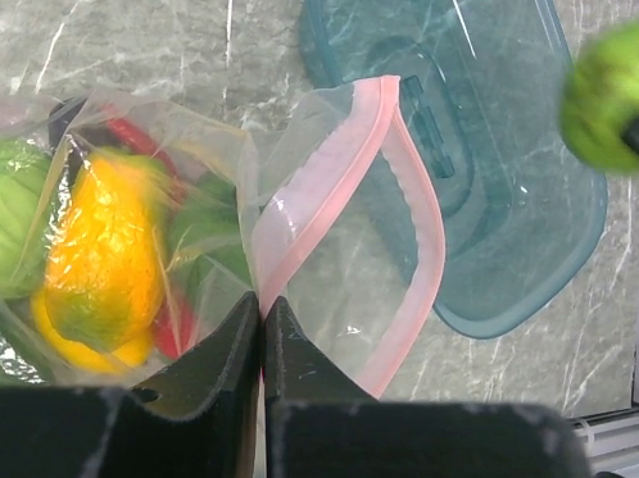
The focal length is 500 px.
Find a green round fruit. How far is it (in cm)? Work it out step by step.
Position in the image: (637, 72)
Edge pixels: (629, 22), (629, 172)
Size in the image = 172 - 22 = 150 px
Physical size ≈ 6.7 cm
Distance = focal length × physical size / size in the image = 500 × 6.7 / 150 = 22.3 cm
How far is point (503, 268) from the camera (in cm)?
54.7
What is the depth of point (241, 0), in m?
0.401
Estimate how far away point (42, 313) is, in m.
0.282
